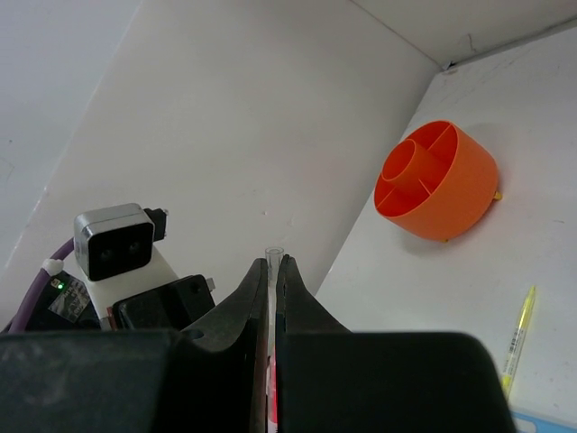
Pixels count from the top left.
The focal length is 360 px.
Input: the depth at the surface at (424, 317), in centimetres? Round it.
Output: 46cm
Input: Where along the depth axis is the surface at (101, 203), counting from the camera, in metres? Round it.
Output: 0.65m
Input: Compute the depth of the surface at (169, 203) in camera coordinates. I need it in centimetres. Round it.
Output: 68cm
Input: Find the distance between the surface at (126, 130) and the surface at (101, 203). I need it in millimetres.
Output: 142mm
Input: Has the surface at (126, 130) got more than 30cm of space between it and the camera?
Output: yes
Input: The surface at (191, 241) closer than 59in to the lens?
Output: yes
